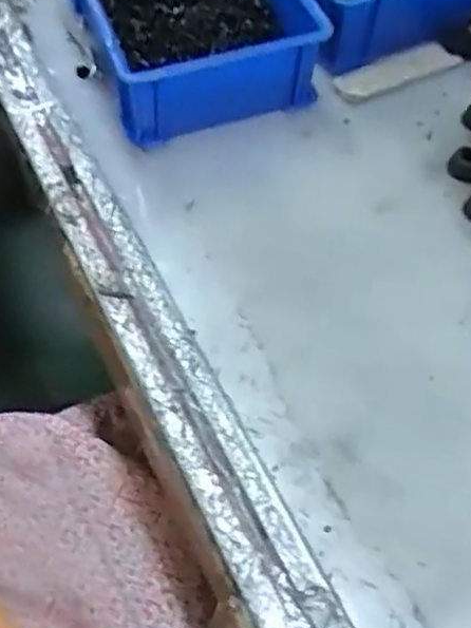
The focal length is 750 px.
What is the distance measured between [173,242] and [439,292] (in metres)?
0.168

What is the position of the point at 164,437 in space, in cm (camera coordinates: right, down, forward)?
(-3.9, 6.7, 40.5)

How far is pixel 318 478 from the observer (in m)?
0.393

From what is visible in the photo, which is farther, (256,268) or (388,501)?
(256,268)

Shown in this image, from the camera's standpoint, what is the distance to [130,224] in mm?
473

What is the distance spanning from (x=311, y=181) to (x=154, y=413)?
20.0cm

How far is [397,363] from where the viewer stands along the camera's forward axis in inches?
16.88

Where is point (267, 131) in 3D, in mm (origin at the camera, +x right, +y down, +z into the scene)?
(23, -131, 532)

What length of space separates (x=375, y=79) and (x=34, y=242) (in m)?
0.893

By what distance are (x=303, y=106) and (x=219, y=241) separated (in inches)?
4.84

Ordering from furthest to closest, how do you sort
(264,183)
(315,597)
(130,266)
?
(264,183) > (130,266) > (315,597)

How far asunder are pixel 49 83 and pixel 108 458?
0.884 feet

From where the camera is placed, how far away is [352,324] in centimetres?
44.5

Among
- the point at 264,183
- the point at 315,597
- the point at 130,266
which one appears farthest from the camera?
the point at 264,183

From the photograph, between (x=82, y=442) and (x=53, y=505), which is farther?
(x=82, y=442)

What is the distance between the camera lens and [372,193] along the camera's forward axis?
0.497 meters

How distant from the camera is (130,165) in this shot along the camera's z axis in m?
0.502

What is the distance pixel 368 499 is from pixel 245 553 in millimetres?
69

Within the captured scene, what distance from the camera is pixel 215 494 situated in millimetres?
386

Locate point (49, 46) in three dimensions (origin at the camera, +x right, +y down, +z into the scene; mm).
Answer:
(-139, -199, 547)

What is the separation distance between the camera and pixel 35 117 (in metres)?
0.514

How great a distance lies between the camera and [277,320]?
445 mm

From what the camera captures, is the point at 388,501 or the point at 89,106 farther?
the point at 89,106
